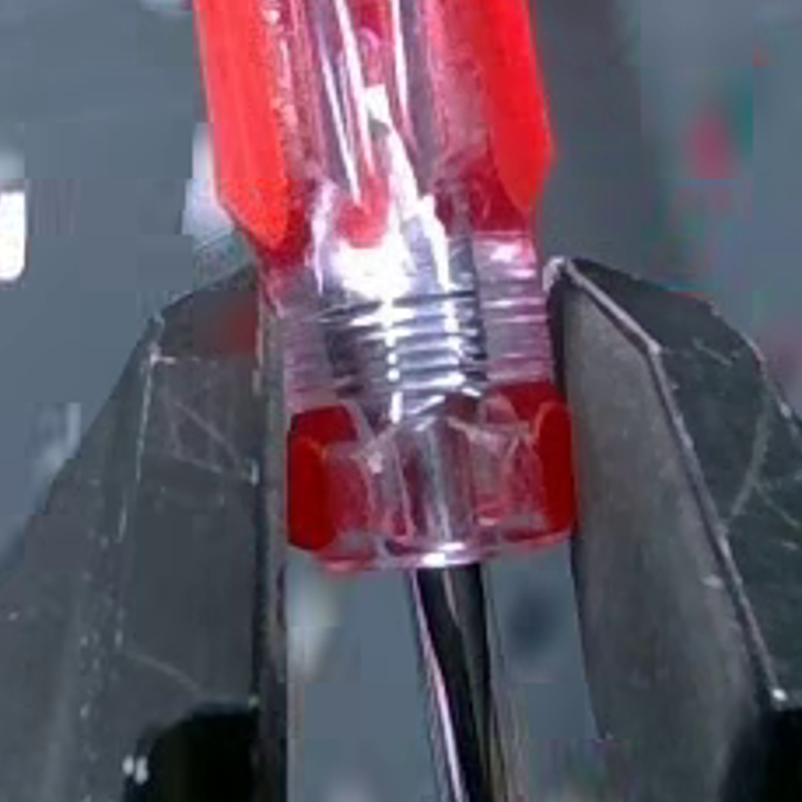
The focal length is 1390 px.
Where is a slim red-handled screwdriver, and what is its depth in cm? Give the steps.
Position in the image: (362, 15)
Edge pixels: (232, 213), (544, 173)
Apparent size = sqrt((544 - 232)^2 + (213 - 173)^2) = 315 px
Physical size: about 2.2 cm
Depth = focal length * physical size / apparent size = 1390 * 2.2 / 315 = 9.7 cm
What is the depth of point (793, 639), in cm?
6.4
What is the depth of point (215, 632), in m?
0.06
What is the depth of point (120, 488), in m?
0.07
